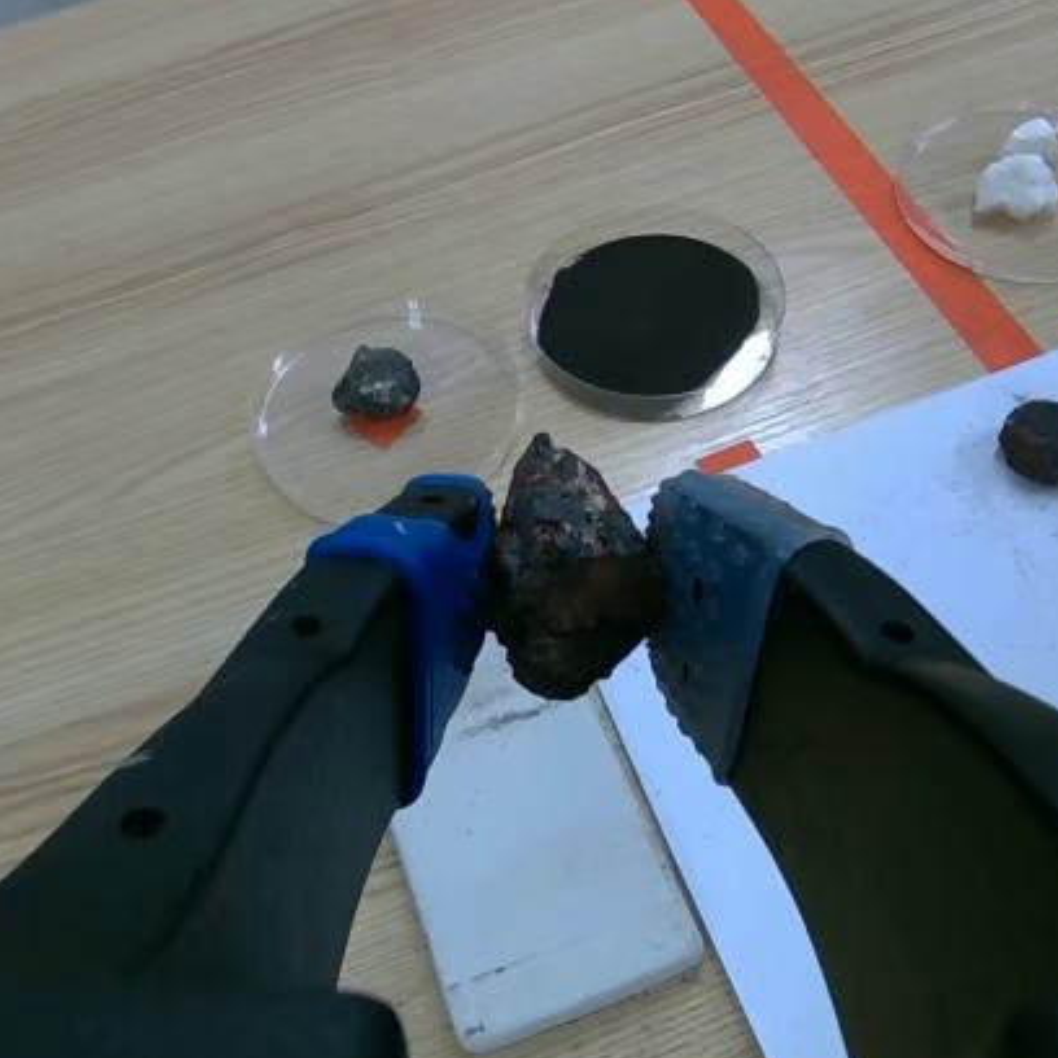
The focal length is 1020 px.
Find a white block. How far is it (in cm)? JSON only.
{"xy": [540, 854], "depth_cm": 25.7}
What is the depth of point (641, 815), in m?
0.259
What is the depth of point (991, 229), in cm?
36.2
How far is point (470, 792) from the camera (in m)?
0.267
